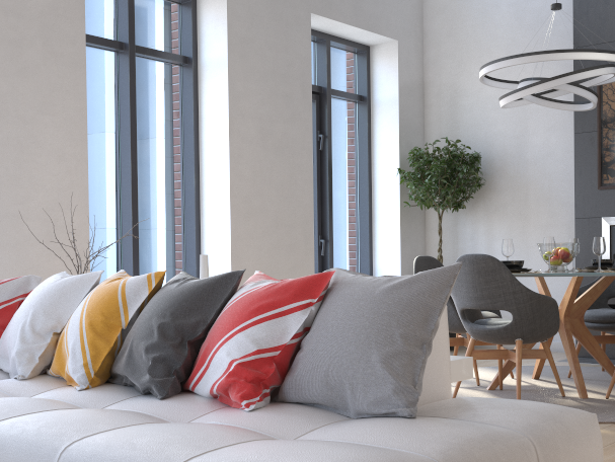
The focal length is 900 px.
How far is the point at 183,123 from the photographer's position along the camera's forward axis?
7309 mm

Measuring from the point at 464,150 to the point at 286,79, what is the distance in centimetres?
217

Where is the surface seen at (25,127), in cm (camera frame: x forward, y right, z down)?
(572, -175, -64)

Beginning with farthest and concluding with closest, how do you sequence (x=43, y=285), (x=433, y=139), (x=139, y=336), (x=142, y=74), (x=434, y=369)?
(x=433, y=139) → (x=142, y=74) → (x=43, y=285) → (x=139, y=336) → (x=434, y=369)

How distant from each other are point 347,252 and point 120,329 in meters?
5.80

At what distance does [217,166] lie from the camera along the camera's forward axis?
281 inches

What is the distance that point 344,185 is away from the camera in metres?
8.88

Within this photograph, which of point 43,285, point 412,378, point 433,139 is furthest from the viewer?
point 433,139

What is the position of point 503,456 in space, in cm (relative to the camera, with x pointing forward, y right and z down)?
(215, 48, 55)

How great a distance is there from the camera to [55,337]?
3411mm

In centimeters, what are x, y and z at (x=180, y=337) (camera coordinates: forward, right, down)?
(293, -41, 35)

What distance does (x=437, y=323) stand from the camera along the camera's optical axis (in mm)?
2511

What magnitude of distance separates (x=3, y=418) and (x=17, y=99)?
3.48 meters

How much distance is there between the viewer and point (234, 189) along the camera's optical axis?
23.2 feet

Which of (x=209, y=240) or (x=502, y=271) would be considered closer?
(x=502, y=271)

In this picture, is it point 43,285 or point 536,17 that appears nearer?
point 43,285

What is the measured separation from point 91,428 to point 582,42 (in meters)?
6.45

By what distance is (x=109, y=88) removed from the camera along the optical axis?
6.79 meters

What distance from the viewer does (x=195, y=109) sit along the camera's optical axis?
7250 mm

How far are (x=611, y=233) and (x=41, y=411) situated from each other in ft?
19.4

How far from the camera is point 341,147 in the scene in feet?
29.1

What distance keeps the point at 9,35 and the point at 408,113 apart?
14.2 ft

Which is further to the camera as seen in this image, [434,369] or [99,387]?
[99,387]
